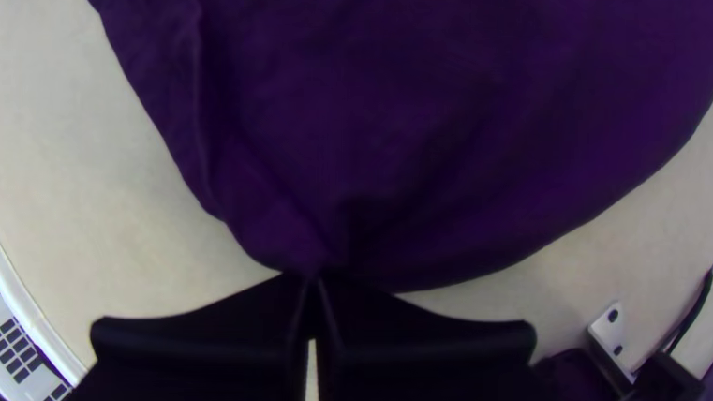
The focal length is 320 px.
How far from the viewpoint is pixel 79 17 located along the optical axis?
9.2cm

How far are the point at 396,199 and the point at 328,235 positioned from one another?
0.027 m

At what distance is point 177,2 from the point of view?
3.49 inches

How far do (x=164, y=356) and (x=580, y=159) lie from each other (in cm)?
13.9

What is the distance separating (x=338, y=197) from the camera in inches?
4.23

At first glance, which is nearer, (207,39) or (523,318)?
(207,39)

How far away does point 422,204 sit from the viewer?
0.359 feet

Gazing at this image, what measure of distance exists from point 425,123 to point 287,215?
57 millimetres

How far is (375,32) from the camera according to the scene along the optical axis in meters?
0.097

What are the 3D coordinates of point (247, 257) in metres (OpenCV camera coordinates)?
(-0.042, 0.022, 0.120)

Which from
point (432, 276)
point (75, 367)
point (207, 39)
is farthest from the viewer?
point (75, 367)

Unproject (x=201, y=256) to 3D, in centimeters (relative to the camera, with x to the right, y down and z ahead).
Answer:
(-6.2, 2.3, 12.0)

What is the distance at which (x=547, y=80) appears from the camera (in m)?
0.099

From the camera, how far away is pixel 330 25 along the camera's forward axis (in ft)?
0.315

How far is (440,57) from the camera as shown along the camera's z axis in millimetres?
98

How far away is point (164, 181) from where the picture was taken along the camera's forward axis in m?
0.112

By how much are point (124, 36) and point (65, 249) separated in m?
0.118

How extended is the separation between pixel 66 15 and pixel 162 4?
0.235 ft

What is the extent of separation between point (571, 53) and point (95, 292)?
0.818ft

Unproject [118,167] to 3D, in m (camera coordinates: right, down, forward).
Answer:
(-0.101, -0.014, 0.110)

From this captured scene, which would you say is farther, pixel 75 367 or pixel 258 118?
pixel 75 367

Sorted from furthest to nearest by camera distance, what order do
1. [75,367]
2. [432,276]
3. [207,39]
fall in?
[75,367]
[432,276]
[207,39]

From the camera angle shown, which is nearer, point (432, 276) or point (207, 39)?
point (207, 39)
